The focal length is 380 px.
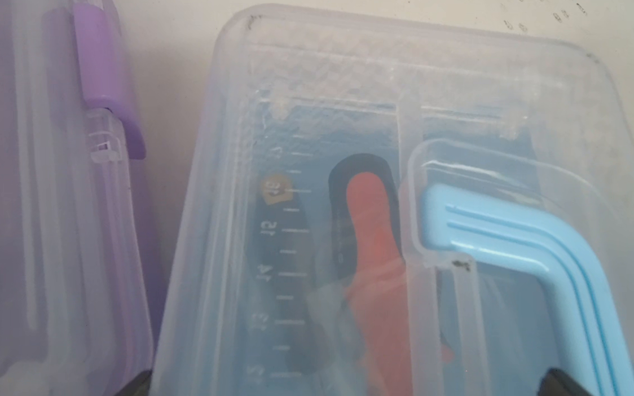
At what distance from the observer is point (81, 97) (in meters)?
0.120

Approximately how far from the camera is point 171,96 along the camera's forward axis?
0.257 meters

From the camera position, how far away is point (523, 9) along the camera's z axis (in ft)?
1.103

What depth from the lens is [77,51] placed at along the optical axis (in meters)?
0.126

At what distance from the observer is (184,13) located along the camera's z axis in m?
0.290

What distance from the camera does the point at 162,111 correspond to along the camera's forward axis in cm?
25.0

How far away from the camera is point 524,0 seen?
34.2cm

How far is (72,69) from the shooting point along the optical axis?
123 mm
